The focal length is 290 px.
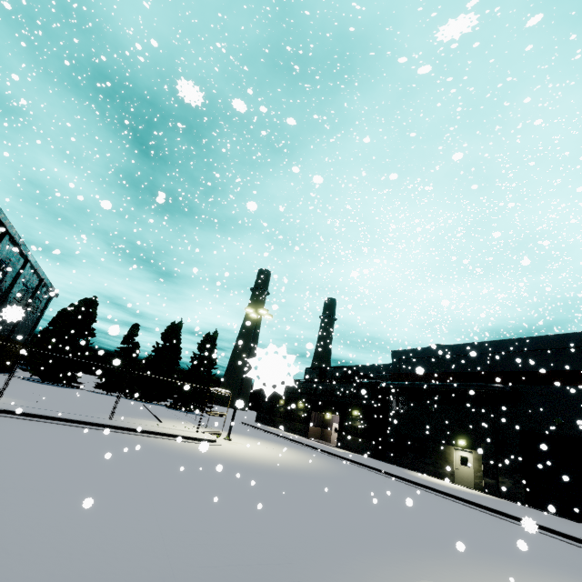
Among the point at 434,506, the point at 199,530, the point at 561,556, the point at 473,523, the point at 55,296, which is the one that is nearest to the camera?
the point at 199,530

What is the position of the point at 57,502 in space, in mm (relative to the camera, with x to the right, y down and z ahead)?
(-4975, 4510, 6207)

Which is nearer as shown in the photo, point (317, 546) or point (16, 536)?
point (16, 536)

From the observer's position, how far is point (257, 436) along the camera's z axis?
30.0 m

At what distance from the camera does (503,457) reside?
20.6m

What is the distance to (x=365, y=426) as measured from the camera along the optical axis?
1251 inches

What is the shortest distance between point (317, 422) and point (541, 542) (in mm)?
31160

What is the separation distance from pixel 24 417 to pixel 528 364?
31.1m

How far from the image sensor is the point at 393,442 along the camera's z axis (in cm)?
2823

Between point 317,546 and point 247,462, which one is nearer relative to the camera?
point 317,546

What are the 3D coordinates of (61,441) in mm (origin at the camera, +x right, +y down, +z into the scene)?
(-8969, 5879, 11367)

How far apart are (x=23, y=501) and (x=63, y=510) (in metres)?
0.86

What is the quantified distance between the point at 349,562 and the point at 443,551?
3735mm

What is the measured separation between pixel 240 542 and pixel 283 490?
5.37 m

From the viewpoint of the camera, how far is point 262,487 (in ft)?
35.1

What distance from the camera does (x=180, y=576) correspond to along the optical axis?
4.56m

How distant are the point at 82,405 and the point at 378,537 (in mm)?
25346

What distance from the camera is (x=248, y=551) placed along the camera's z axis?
5797mm

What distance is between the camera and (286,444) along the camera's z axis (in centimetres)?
2786

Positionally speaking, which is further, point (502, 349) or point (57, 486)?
point (502, 349)

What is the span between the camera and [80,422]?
15312mm

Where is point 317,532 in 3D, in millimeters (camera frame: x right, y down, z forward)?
(695, 6258, 7543)

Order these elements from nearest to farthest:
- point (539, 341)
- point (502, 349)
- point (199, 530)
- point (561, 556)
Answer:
point (199, 530) < point (561, 556) < point (539, 341) < point (502, 349)
